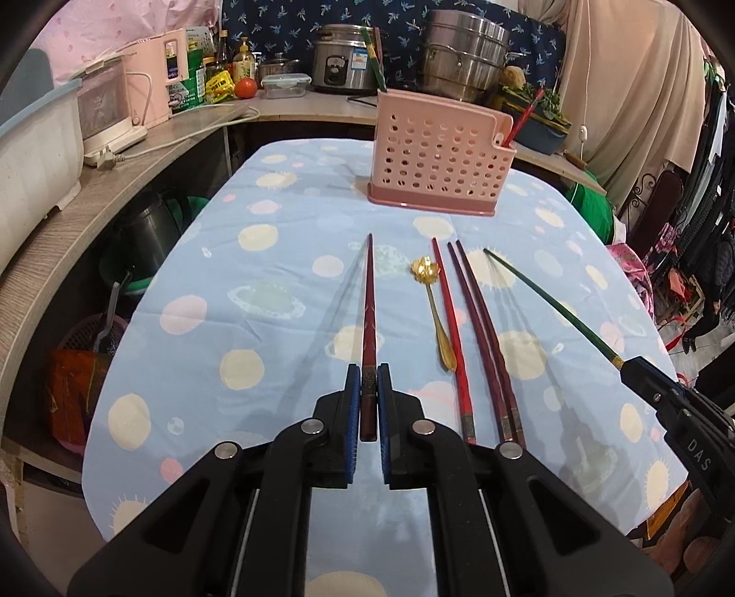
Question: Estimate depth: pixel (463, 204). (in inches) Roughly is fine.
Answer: 14 inches

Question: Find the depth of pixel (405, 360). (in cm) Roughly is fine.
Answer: 21 centimetres

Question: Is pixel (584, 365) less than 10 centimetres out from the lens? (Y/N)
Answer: N

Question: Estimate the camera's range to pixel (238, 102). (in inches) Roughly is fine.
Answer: 26 inches

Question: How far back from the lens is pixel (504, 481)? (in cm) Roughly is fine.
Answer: 5 centimetres

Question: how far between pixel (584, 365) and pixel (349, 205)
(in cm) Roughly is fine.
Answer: 33 centimetres

